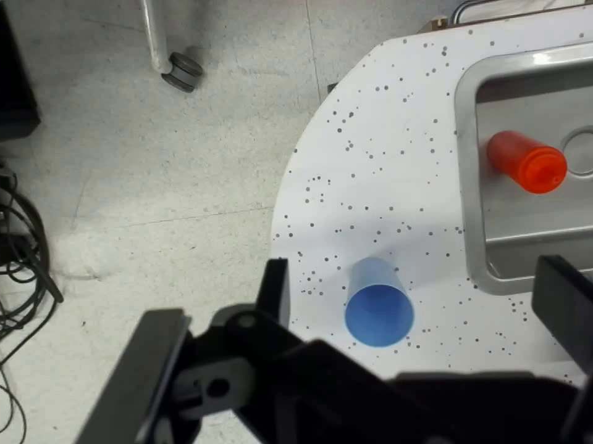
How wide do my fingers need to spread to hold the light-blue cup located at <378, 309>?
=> ~4.3 centimeters.
